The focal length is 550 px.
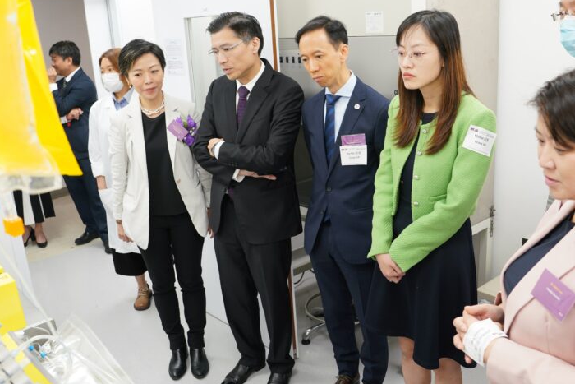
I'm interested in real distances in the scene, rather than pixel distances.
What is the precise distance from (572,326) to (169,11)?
2880 millimetres

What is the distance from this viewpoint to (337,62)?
219 centimetres

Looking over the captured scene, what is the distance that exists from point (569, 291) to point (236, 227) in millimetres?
1714

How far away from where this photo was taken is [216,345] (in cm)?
314

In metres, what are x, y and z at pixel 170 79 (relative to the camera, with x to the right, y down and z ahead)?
(-0.70, -0.68, 3.38)

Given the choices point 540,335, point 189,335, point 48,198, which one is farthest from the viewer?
point 48,198

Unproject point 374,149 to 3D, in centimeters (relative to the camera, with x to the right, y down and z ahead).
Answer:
(34, -17, 215)

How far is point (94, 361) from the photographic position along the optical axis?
1.22 meters

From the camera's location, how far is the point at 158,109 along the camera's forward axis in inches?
101

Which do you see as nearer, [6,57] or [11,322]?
[6,57]

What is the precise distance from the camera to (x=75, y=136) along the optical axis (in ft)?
14.6

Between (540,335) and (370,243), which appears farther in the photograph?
(370,243)

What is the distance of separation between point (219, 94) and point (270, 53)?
13.0 inches

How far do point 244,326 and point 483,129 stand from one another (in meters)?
1.55

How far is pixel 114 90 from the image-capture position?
335cm

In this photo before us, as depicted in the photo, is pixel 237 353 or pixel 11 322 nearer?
pixel 11 322

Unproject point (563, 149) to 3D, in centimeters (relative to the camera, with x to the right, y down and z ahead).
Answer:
(53, -8, 104)

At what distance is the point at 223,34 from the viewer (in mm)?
2320

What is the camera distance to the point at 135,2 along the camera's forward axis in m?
5.06

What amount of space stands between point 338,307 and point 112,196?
120 cm

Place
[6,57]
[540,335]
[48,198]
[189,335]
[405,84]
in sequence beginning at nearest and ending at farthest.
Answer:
[6,57] < [540,335] < [405,84] < [189,335] < [48,198]

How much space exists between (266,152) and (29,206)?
3.31 metres

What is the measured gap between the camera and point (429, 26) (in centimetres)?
178
